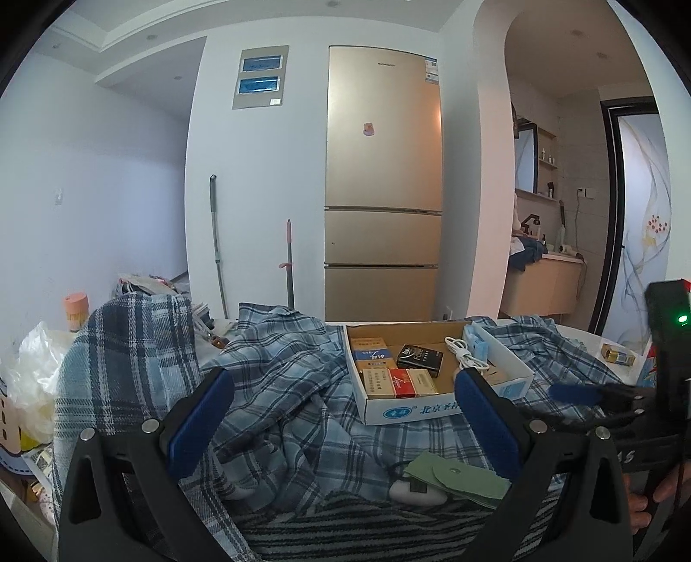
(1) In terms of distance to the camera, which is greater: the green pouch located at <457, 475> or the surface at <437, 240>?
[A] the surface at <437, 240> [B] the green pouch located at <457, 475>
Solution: [A] the surface at <437, 240>
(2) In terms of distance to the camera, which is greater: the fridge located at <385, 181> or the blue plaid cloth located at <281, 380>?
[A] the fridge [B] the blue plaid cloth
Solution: [A] the fridge
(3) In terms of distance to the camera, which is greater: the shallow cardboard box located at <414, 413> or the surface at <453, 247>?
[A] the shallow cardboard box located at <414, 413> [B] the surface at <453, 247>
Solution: [B] the surface at <453, 247>
